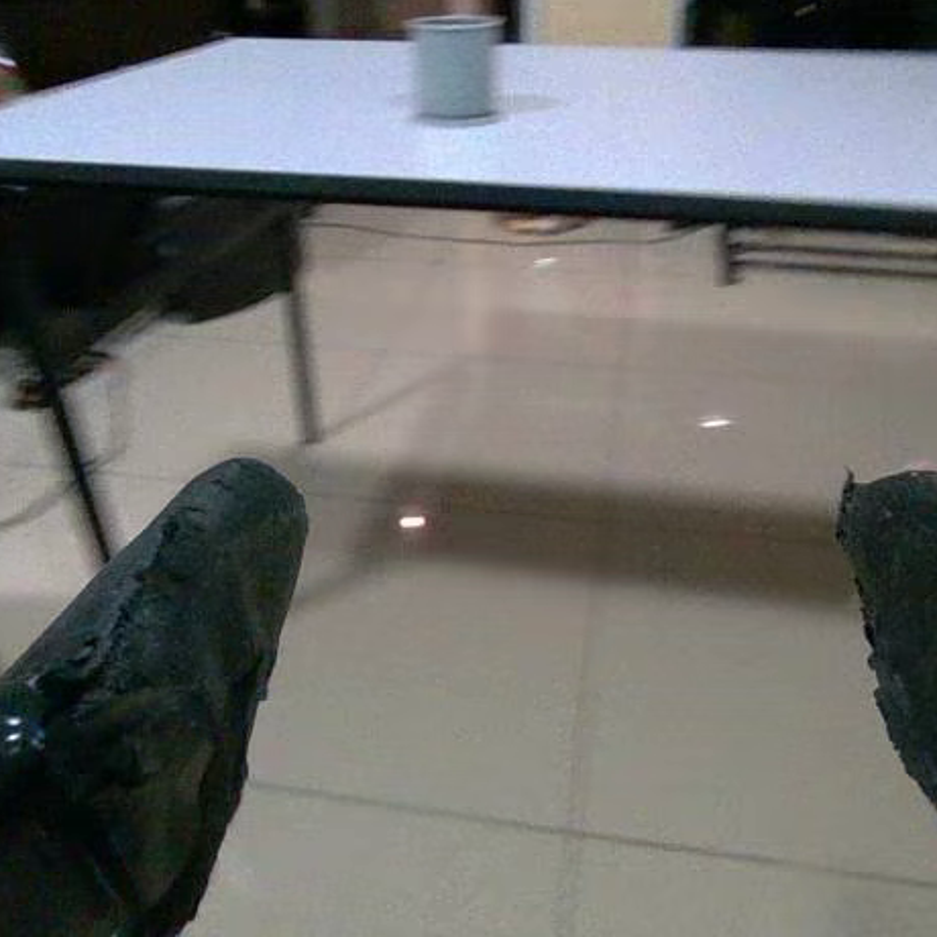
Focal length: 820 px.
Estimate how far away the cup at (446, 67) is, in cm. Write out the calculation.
True size ≈ 6.5 cm
Edges: (416, 67), (491, 67)
Size in the image = 491 − 416 = 75 px
Depth = focal length × true size / size in the image = 820 × 6.5 / 75 = 71.1 cm
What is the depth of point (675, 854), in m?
0.828
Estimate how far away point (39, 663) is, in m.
0.062
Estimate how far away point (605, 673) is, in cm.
100.1
